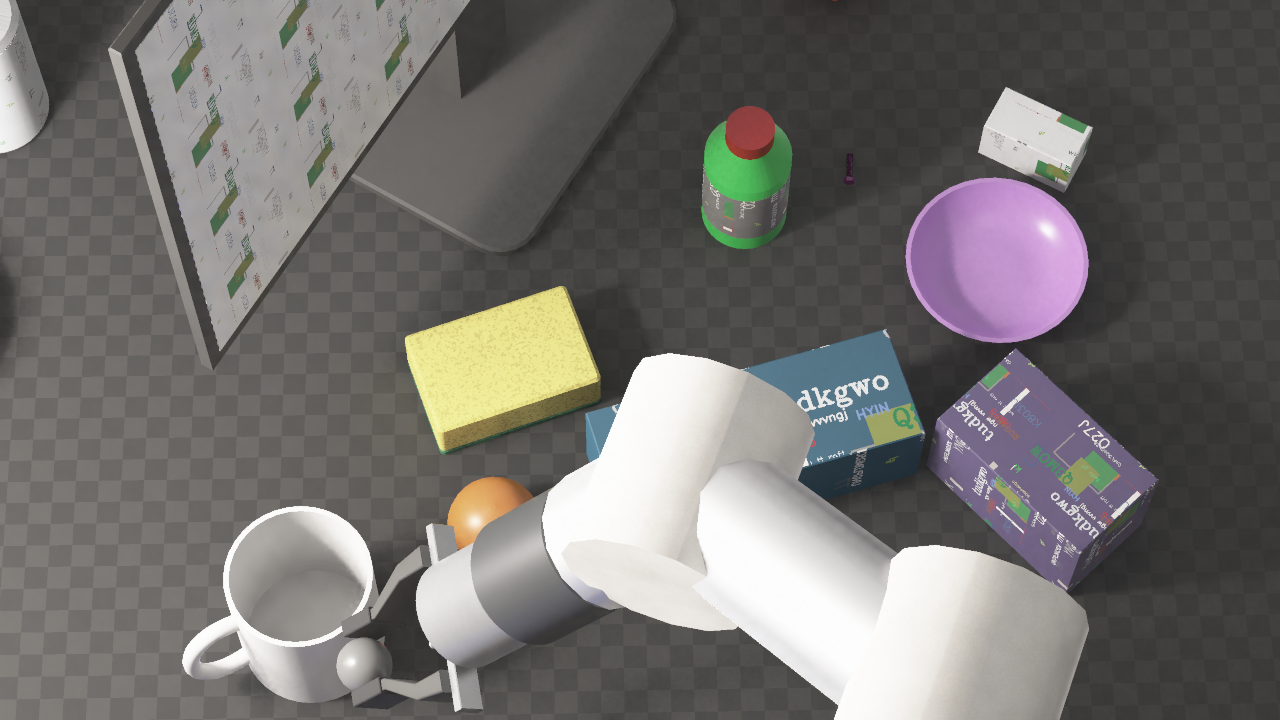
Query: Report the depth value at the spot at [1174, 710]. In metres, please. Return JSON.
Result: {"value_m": 1.93}
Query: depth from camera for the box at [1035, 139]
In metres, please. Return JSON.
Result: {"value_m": 2.04}
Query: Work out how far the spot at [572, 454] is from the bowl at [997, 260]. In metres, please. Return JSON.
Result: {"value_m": 0.30}
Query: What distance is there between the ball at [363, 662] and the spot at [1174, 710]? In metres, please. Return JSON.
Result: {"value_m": 0.50}
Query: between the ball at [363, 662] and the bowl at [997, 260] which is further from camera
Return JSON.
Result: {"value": "bowl"}
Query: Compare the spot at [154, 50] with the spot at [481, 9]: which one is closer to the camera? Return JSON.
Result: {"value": "spot at [154, 50]"}
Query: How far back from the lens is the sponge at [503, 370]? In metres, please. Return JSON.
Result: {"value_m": 1.97}
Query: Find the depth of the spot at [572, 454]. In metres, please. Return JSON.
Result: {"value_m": 2.00}
